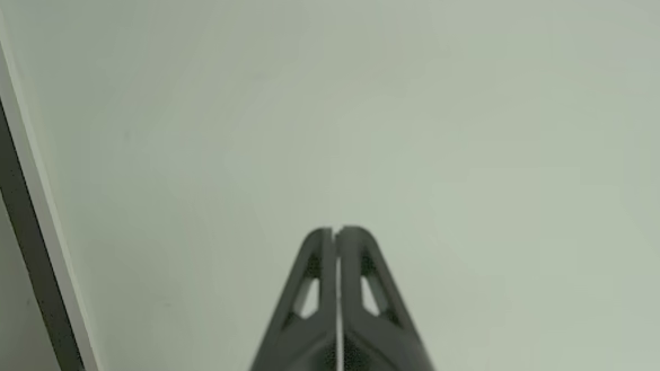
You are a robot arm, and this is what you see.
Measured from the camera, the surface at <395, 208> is 76 centimeters away.
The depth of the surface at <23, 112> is 71 centimeters.
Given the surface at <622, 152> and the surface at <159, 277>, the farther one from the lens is the surface at <159, 277>.
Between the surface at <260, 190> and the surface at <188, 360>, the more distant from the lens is the surface at <188, 360>.
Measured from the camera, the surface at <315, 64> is 67 centimeters away.
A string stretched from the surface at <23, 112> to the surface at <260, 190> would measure 32 centimeters.
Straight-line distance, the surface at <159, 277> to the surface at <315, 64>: 40 centimeters.
